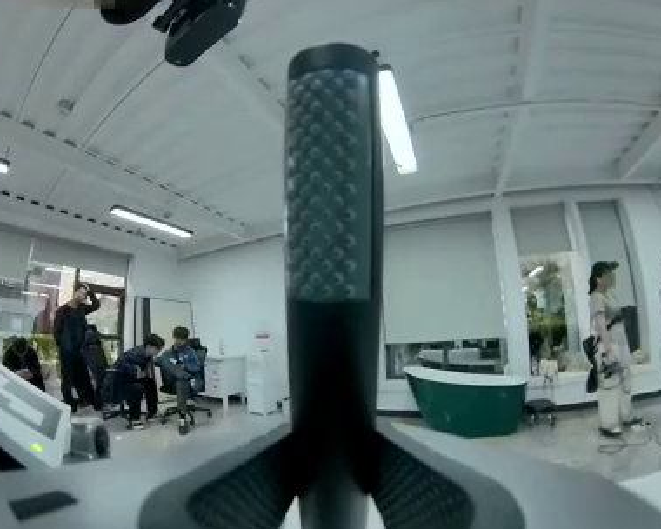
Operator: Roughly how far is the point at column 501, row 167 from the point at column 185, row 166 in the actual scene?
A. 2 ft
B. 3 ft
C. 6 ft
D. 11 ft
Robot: D
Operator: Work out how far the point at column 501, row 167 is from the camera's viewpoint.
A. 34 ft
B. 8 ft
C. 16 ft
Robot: B
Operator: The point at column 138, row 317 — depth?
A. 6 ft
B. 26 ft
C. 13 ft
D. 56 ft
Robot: C
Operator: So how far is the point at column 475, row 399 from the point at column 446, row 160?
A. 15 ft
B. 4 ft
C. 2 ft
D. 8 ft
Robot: D
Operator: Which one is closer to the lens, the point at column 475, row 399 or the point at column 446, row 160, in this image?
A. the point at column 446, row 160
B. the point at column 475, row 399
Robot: B
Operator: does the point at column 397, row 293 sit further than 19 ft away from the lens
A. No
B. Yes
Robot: A
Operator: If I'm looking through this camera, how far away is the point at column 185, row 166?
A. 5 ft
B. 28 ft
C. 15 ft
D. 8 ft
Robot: D
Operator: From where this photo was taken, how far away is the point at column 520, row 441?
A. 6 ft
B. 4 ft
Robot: A
